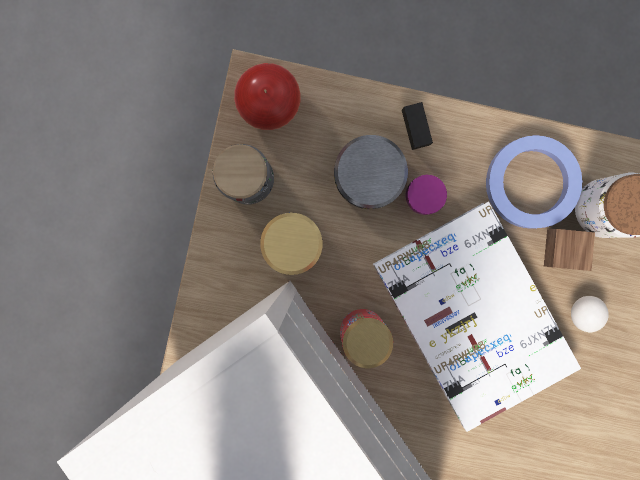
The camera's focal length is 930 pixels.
estimated depth of the cylinder near (426, 194): 43 inches
the surface at (118, 131) camera distance: 81 inches
camera depth of the surface at (502, 242): 42 inches
distance camera to the block near (417, 126): 42 inches
the can near (370, 172) depth (from camera): 42 inches
the surface at (346, 93) distance to camera: 44 inches
the can near (370, 172)–the block near (417, 126) distance: 3 inches
